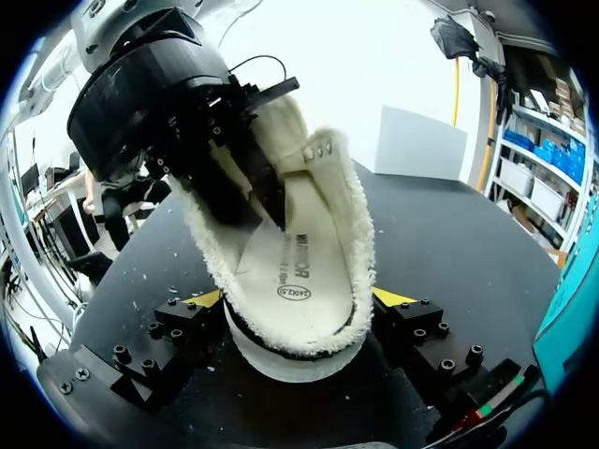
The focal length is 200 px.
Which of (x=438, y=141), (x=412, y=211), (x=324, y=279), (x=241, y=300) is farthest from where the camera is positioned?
(x=438, y=141)

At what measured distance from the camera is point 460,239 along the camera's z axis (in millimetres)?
186

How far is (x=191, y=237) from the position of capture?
0.18m

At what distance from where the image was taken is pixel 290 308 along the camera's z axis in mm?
91

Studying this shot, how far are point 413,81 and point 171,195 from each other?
1.94 m

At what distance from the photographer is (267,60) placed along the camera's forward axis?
1.12 m

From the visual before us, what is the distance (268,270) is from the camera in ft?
0.38

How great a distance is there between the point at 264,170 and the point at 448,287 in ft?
0.58

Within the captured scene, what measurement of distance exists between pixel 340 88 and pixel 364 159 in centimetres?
128.2

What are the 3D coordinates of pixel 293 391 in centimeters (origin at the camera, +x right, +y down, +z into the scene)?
(-0.4, 8.6, 7.3)

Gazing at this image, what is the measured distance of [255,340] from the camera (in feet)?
0.23

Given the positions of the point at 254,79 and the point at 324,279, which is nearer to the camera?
the point at 324,279

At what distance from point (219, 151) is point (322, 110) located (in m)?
1.53

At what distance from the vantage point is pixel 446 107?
1290 millimetres

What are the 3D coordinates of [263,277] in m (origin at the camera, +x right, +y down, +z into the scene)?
(-0.022, 0.032, 0.110)

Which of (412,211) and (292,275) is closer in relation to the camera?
(292,275)

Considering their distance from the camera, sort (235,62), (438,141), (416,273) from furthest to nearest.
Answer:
(235,62) → (438,141) → (416,273)

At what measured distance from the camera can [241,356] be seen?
0.290ft

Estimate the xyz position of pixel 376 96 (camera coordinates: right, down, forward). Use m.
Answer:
(0.623, -1.042, 1.314)

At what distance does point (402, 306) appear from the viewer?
0.252 feet

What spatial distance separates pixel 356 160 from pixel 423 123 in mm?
191

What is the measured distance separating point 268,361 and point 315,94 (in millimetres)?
1630

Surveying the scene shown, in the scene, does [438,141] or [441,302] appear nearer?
[441,302]
